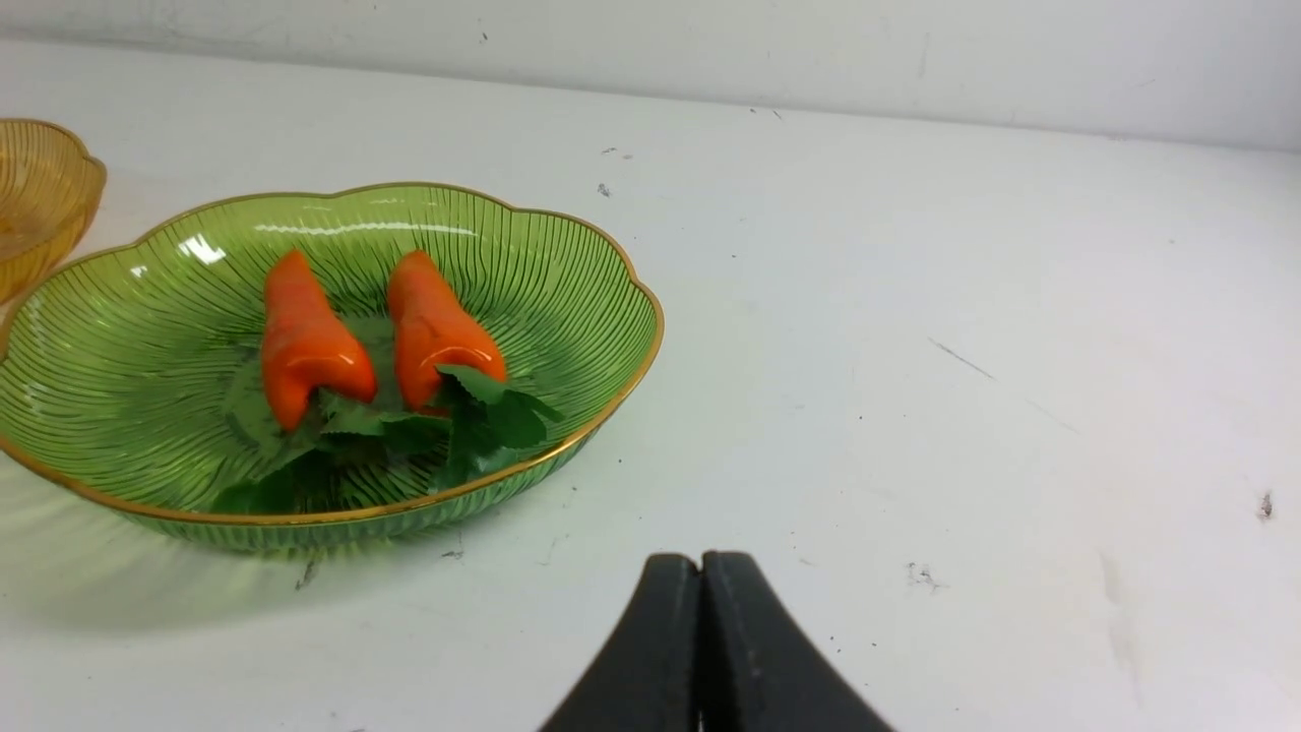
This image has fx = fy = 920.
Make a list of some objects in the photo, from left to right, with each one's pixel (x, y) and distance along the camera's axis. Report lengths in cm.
1. amber glass bowl: [51, 187], 48.1 cm
2. green glass bowl: [129, 381], 37.3 cm
3. orange toy carrot: [307, 348], 34.5 cm
4. orange toy carrot: [433, 328], 35.9 cm

